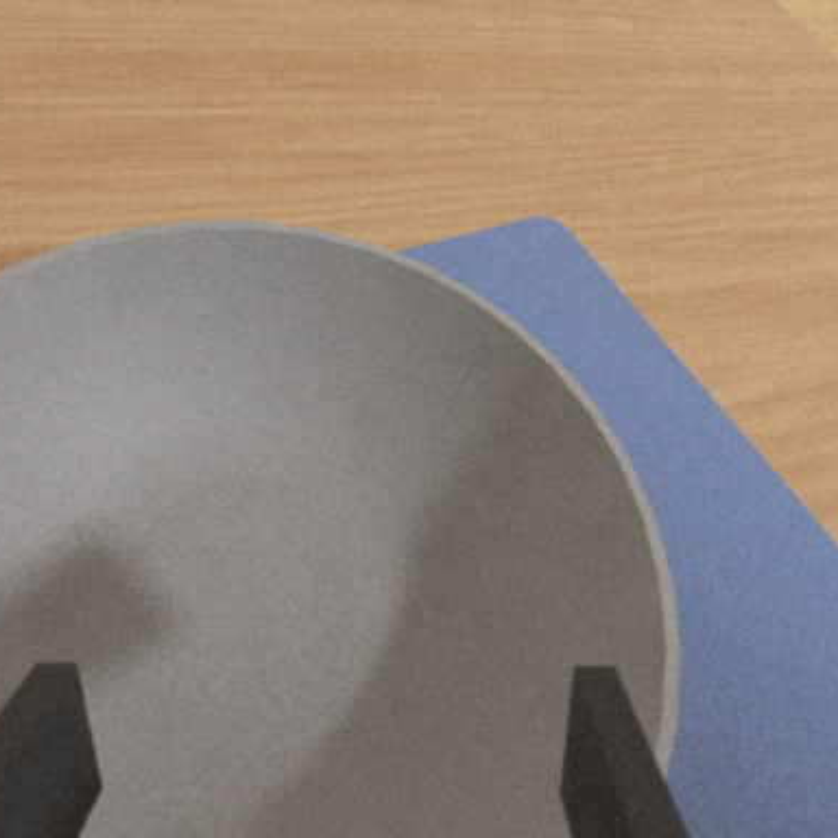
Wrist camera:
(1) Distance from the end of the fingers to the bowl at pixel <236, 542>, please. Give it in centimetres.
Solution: Around 8.6 centimetres to the bowl at pixel <236, 542>.
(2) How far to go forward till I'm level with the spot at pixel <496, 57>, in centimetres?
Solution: 31.0 centimetres in the pointing direction.
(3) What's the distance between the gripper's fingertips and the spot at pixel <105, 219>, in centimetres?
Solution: It measures 19.2 centimetres.
